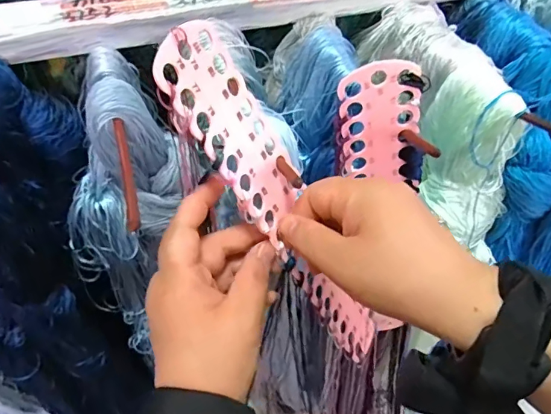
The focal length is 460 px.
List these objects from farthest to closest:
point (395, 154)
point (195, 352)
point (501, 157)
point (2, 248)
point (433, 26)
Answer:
point (433, 26)
point (501, 157)
point (395, 154)
point (2, 248)
point (195, 352)

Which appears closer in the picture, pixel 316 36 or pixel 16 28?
pixel 16 28

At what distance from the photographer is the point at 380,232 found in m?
0.26

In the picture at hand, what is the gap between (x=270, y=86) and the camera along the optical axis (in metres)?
0.47

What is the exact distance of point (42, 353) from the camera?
36.9cm

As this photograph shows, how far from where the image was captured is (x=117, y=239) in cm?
42.1

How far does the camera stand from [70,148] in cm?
43.0

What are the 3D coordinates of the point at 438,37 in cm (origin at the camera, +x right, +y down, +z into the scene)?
(15.4, -16.0, 43.5)

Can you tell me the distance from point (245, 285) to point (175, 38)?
0.15 metres

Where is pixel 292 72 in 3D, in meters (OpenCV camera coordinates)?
(0.017, -0.132, 0.452)

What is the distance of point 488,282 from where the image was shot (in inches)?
9.63

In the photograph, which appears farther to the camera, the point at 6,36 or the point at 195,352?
the point at 6,36

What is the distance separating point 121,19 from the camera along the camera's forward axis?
39.5cm

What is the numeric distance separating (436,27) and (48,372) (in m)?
0.47

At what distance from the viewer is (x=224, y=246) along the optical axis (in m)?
0.30

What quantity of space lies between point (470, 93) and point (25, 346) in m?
0.42

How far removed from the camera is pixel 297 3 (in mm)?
438

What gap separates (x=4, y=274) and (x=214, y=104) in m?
0.19

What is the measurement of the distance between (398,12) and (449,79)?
0.346 ft

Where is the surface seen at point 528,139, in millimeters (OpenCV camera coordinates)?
(236, -63, 428)

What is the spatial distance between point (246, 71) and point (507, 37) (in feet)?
0.89

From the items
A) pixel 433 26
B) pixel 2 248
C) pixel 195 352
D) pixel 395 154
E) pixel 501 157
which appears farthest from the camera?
pixel 433 26

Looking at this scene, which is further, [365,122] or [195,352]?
[365,122]
